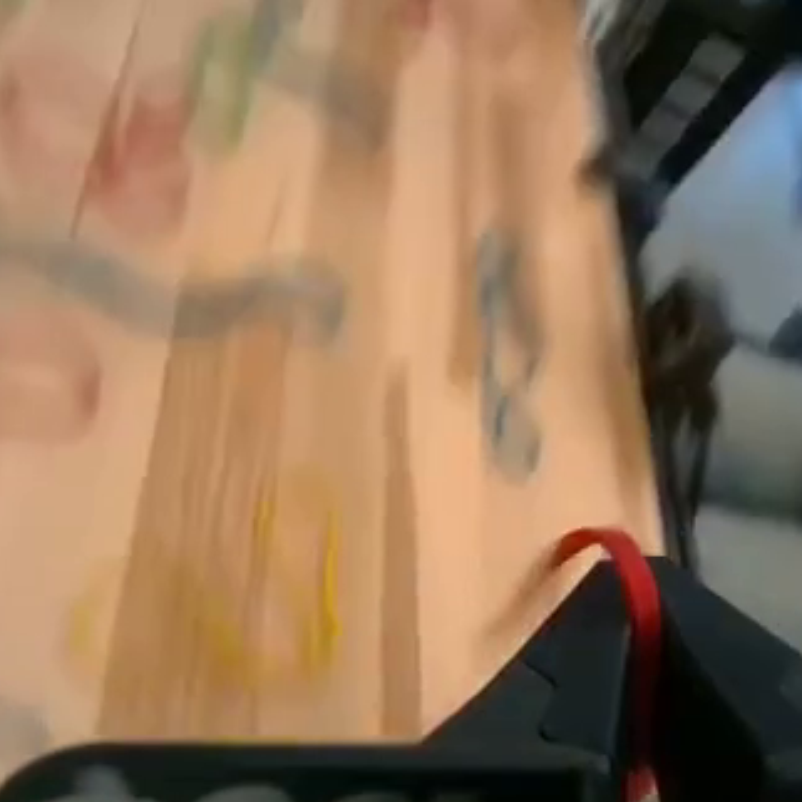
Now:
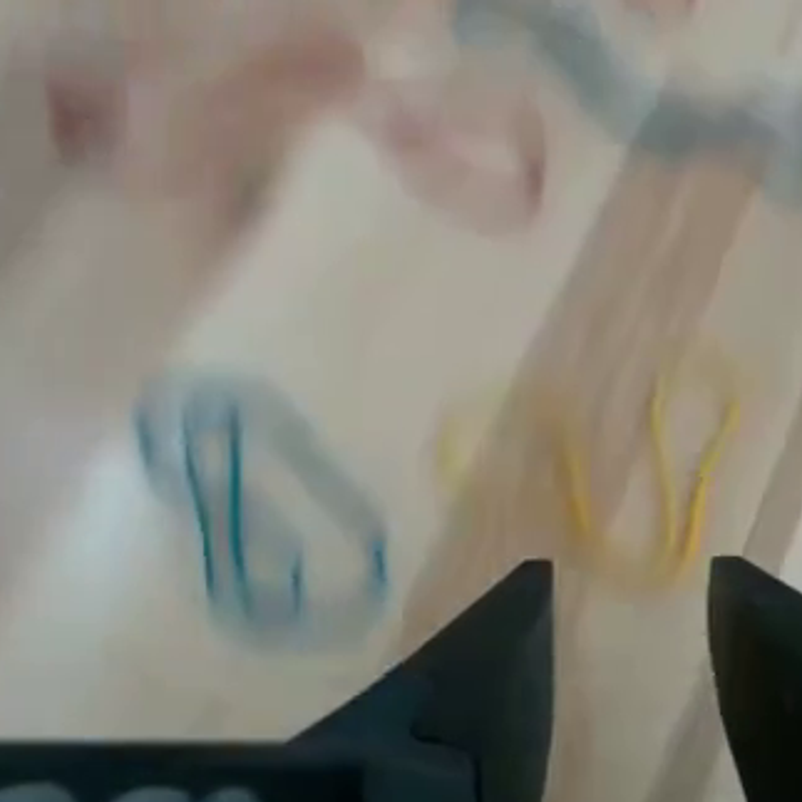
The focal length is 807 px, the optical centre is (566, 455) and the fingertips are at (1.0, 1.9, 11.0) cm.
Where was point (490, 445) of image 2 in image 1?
[119, 621]
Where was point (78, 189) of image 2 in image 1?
out of view
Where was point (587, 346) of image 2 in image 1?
[185, 507]
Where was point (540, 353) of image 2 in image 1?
[143, 528]
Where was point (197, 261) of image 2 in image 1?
out of view
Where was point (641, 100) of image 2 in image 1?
[167, 296]
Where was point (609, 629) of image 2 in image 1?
[287, 730]
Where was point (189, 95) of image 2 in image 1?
out of view
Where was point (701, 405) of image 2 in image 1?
[305, 519]
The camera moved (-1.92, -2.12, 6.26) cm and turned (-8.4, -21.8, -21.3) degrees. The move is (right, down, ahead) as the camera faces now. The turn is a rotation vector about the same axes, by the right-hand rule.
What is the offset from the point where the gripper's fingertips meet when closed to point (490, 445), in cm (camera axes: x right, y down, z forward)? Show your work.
Same point in image 1: (119, 621)
Lens distortion: small
With the camera's turn undone = (119, 621) rotated by (8.4, 21.8, 21.3) degrees = (456, 391)
Disparity in y = 391 − 445 = -54 px
Pixels from centre = 391 − 455 = -64 px
Depth = (focal length × move down − pixels from centre × move ahead) ÷ disparity = (807 × (-2.12) − (-64) × 6.26) ÷ (-54) = (-1710.84 − (-400.64)) ÷ (-54) = -1310.2 ÷ (-54) = 24.3 cm
Right of the camera = (x − centre x) × depth ÷ focal length = (490 − 566) × 24.3 ÷ 807 = -2.3 cm
Down from the camera = (y − centre y) × depth ÷ focal length = (445 − 455) × 24.3 ÷ 807 = -0.3 cm
From the fingertips = (right, down, depth) − fingertips = (-2.3, -0.3, 24.3) − (1.0, 1.9, 11.0) = (-3.3, -2.2, 13.3) cm
Between the fingers? no
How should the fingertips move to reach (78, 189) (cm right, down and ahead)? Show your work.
Same point in image 1: out of view, so can't triangulate
Estimated depth ≈ 21.9 cm
Right of the camera ≈ -13.4 cm
Down from the camera ≈ -7.3 cm
From the fingertips = (right, down, depth) − fingertips = (-13.4, -7.3, 21.9) − (1.0, 1.9, 11.0) = (-14.4, -9.2, 10.9) cm
Between the fingers? no
